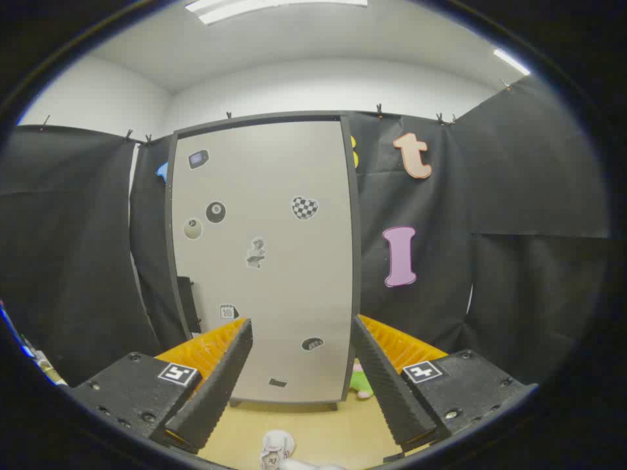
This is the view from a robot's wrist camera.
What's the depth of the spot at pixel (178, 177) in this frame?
37.4 centimetres
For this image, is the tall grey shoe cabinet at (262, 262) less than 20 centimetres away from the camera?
No
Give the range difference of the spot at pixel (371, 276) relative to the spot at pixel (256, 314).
59.7 centimetres
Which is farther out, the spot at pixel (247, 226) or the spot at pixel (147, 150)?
The spot at pixel (147, 150)
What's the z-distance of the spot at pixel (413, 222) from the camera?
94.8 centimetres
